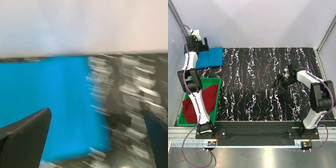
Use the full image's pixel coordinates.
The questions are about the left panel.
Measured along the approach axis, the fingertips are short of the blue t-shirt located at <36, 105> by 12 cm.
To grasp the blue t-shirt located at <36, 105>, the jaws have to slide left.
